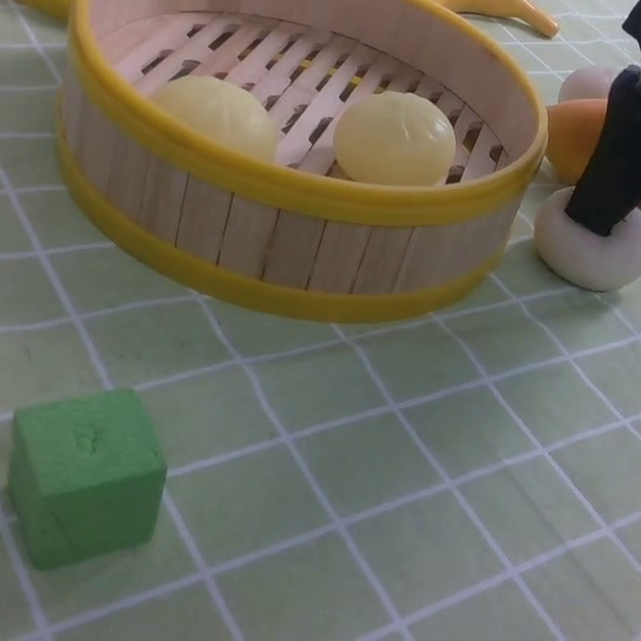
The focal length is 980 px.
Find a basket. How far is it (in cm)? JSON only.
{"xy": [316, 247], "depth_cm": 38.2}
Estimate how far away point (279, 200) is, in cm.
36.7
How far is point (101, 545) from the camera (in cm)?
28.9
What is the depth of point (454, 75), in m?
0.534
